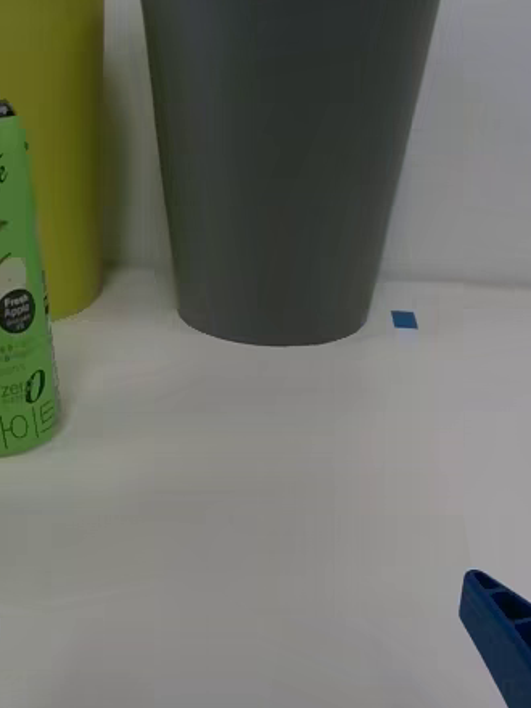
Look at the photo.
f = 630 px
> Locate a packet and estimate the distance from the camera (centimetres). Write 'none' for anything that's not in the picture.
none
